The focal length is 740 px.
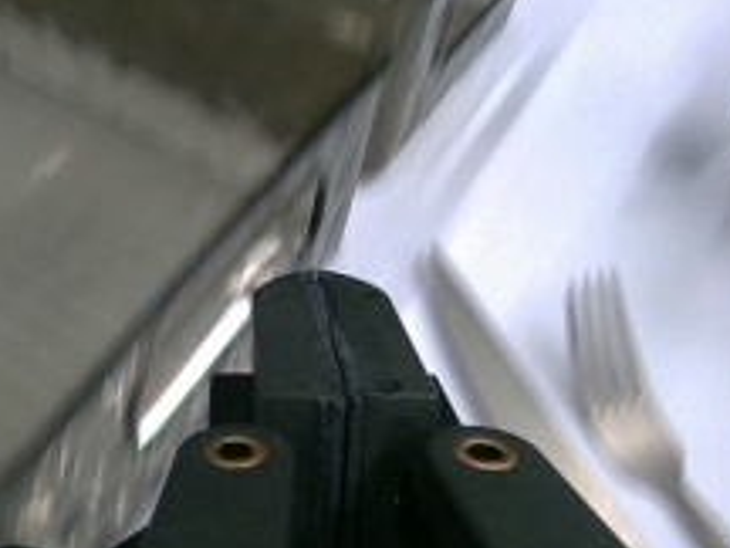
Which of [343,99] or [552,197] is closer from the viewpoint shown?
[343,99]

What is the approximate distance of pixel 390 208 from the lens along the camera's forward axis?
27.2cm

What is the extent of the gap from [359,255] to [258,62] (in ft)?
0.238

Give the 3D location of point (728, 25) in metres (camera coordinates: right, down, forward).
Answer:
(0.175, -0.121, 0.391)

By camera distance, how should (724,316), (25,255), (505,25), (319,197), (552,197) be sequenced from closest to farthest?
1. (319,197)
2. (25,255)
3. (724,316)
4. (552,197)
5. (505,25)

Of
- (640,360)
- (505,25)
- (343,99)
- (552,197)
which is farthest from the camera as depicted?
(505,25)

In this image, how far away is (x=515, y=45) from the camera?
0.352 m

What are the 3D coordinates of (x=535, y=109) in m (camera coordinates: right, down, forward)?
(0.070, -0.069, 0.325)

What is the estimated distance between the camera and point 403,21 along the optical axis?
0.225 m

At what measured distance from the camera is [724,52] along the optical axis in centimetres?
37.6

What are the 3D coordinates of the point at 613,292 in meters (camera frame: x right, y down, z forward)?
(0.083, 0.007, 0.266)

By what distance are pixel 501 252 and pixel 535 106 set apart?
8.8cm

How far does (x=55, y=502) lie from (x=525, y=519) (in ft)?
0.337

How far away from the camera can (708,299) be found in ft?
0.900

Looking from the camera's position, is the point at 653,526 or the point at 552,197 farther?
the point at 552,197

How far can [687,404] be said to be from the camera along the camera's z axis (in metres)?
0.244

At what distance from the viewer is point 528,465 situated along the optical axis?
0.071m

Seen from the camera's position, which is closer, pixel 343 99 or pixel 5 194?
pixel 343 99

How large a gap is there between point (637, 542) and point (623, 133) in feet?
0.579

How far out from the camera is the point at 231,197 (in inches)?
10.20

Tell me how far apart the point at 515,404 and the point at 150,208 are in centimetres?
13.6

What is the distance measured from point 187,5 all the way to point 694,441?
20.5 cm

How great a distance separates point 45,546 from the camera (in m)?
0.140
